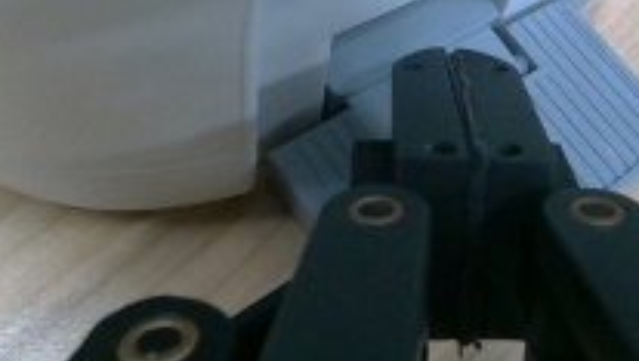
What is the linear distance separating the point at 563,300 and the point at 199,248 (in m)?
0.064

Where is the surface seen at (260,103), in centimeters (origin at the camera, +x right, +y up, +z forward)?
(-0.8, 1.1, 9.8)

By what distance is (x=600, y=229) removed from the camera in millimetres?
69

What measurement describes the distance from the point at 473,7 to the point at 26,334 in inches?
3.47

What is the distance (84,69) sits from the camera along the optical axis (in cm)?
7.3

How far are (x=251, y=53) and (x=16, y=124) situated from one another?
31mm

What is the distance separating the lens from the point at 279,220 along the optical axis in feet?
0.367

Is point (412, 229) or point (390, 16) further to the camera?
point (390, 16)

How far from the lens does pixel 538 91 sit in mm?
104

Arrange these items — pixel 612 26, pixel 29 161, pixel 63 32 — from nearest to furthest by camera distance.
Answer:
pixel 63 32 < pixel 29 161 < pixel 612 26

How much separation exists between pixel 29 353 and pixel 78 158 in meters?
0.033

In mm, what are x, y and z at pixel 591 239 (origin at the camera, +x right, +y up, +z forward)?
(29, -6, 68)

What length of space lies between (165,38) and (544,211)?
45 millimetres

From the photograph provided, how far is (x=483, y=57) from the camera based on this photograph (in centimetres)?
10.4

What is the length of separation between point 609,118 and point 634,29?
5.1 centimetres

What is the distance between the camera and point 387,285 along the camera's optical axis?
2.55 inches

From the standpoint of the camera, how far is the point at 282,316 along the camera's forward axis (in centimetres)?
6.2

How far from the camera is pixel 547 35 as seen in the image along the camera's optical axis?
111 mm

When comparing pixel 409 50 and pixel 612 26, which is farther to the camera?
pixel 612 26

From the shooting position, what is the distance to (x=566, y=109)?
0.102m

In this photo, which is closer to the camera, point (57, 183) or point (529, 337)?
point (529, 337)

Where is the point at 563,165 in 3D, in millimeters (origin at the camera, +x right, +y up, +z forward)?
(33, 2, 87)

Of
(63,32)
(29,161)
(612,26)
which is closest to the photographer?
(63,32)
